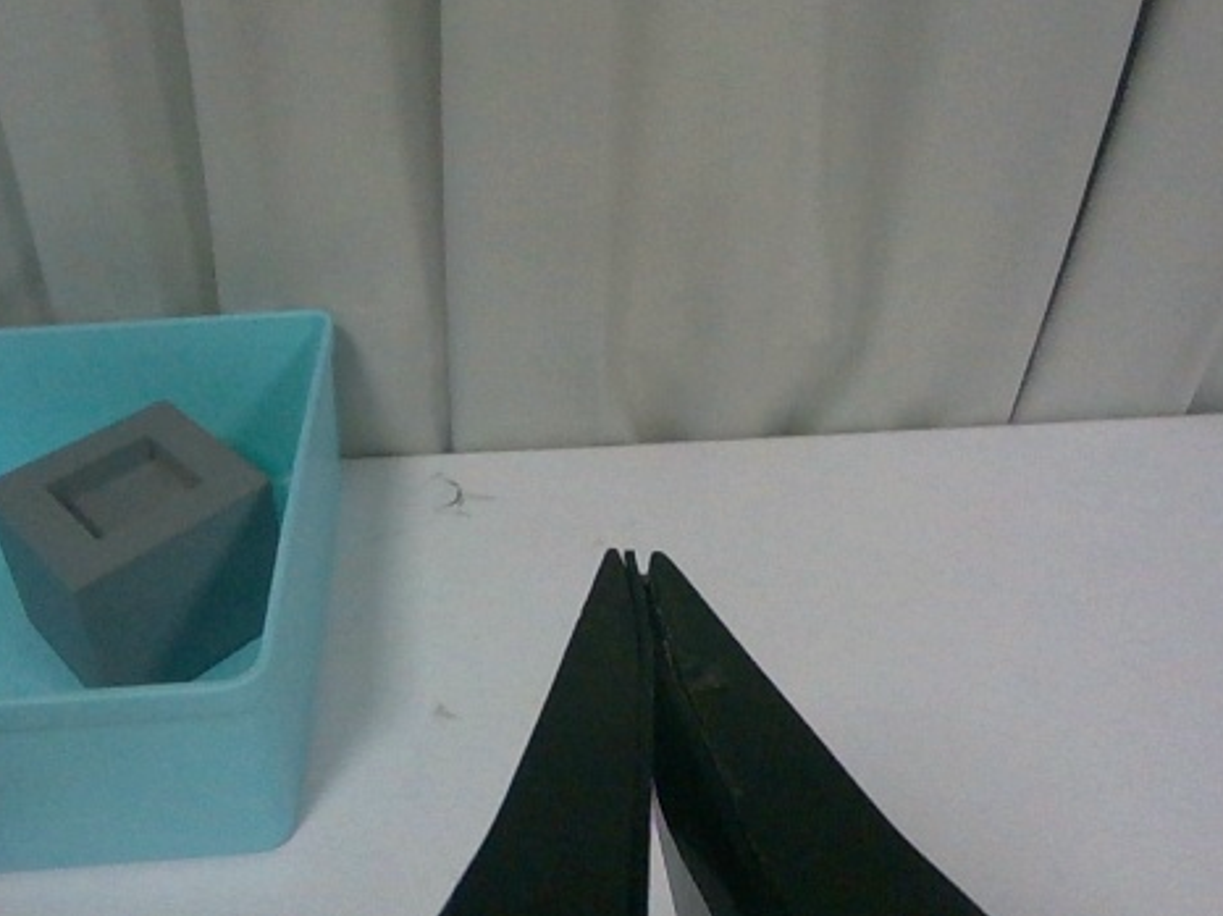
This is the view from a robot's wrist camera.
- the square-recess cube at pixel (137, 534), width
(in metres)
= 0.119
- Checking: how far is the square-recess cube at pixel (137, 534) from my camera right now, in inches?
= 16.5
